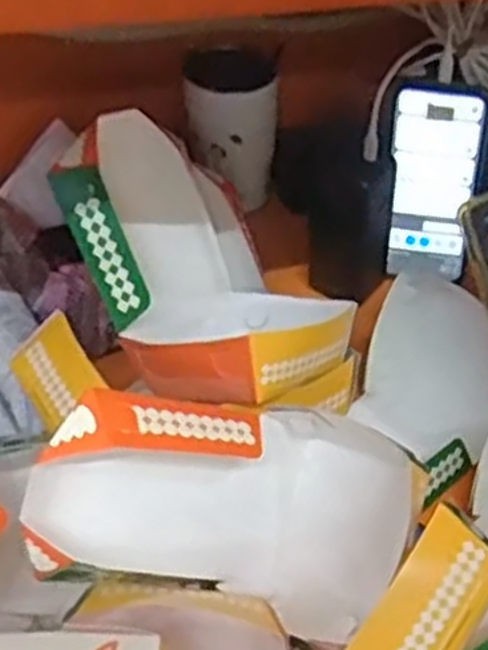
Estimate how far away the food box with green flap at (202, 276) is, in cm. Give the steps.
Endpoints: (66, 152), (314, 381)
Physical size ≈ 22.3 cm
Size in pixels = sqrt((314 - 66)^2 + (381 - 152)^2) = 338 px
Focal length ≈ 930 px
Depth = focal length * physical size / size in pixels = 930 * 22.3 / 338 = 61.4 cm
